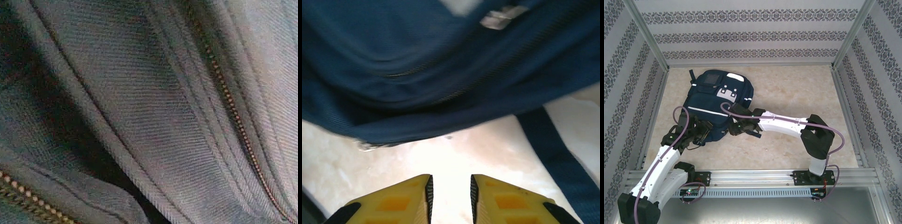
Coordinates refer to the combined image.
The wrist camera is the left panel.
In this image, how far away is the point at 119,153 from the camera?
0.343 feet

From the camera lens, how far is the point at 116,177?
0.113 metres

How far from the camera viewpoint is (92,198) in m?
0.091

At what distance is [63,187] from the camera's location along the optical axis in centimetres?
8.6

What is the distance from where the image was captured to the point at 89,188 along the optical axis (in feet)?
0.298
